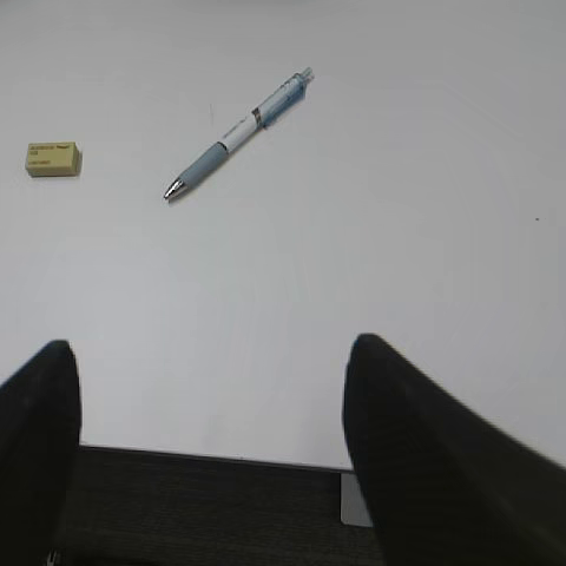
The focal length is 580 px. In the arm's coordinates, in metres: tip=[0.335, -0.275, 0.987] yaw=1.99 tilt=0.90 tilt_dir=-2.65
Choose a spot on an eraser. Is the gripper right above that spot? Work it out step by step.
Eraser: at (54, 159)
Going straight down, the gripper lands at: (260, 537)
Gap right in the image: about -0.118 m
Gap up in the image: about 0.206 m
Image right, in the arm's axes = (cos(yaw), sin(yaw)) = (cos(1.99), sin(1.99)) = (-0.407, 0.913)
Image up, in the arm's axes = (-sin(yaw), cos(yaw)) = (-0.913, -0.407)
Move = gap right * image right + gap up * image up = -0.118 * (-0.407, 0.913) + 0.206 * (-0.913, -0.407) = (-0.140, -0.192) m
Target = tip + move = (0.335, -0.275) + (-0.140, -0.192) = (0.195, -0.467) m
Distance to move = sqrt((-0.140)^2 + (-0.192)^2) = 0.238 m
Lined up (within 0.02 m)? 0.238 >= 0.02, so no
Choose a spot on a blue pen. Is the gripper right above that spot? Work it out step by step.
Blue pen: at (241, 132)
Going straight down, the gripper lands at: (260, 537)
Gap right in the image: about 0.006 m, after correcting for the viewing angle (in raw pixels, the point is left of the landing spot)
Gap up in the image: about 0.223 m
Image right, in the arm's axes = (cos(yaw), sin(yaw)) = (cos(1.99), sin(1.99)) = (-0.407, 0.913)
Image up, in the arm's axes = (-sin(yaw), cos(yaw)) = (-0.913, -0.407)
Move = gap right * image right + gap up * image up = 0.006 * (-0.407, 0.913) + 0.223 * (-0.913, -0.407) = (-0.206, -0.085) m
Target = tip + move = (0.335, -0.275) + (-0.206, -0.085) = (0.129, -0.360) m
Distance to move = sqrt((-0.206)^2 + (-0.085)^2) = 0.223 m
Lined up (within 0.02 m)? 0.223 >= 0.02, so no
